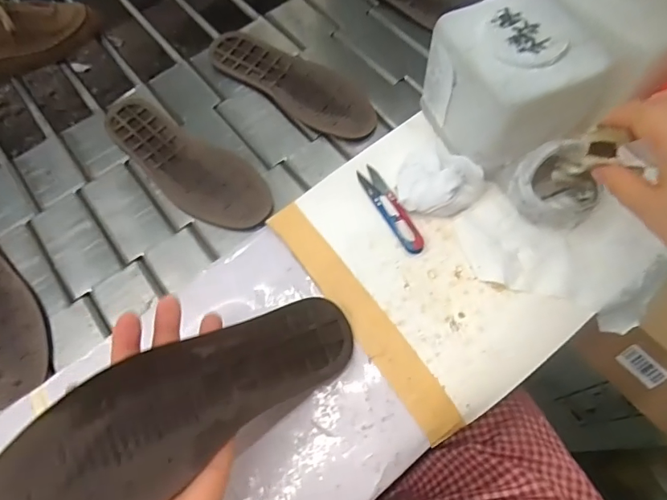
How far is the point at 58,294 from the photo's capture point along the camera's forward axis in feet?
1.626

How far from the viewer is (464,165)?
1.441 ft

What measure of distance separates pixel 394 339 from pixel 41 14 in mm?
614

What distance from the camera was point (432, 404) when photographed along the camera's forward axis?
1.237 ft

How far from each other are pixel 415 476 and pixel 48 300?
1.467 feet

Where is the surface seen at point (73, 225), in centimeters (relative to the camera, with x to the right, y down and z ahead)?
(-29.6, -2.8, 53.2)

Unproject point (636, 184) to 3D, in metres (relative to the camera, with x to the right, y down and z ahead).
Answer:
(0.200, -0.043, 0.308)

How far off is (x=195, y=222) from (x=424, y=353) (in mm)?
291

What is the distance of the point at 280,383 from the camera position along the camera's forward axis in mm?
347

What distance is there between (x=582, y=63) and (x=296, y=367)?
0.323 metres

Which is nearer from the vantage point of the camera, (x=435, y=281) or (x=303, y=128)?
(x=435, y=281)

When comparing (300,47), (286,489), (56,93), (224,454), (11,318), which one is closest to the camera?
(224,454)

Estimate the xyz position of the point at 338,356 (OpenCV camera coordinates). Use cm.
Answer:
(0.4, 8.7, 38.1)

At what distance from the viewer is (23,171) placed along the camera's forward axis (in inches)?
22.29

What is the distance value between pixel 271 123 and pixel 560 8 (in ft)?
1.061

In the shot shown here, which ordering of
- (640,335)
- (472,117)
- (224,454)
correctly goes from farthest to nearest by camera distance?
(640,335)
(472,117)
(224,454)

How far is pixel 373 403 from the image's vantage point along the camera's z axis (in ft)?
1.238

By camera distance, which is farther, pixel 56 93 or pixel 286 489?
pixel 56 93

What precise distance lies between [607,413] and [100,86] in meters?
1.050

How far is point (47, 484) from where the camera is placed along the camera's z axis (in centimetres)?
25.1

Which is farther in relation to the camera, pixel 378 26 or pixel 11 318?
pixel 378 26

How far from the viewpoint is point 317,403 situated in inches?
14.93

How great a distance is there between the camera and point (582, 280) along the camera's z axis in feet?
1.331
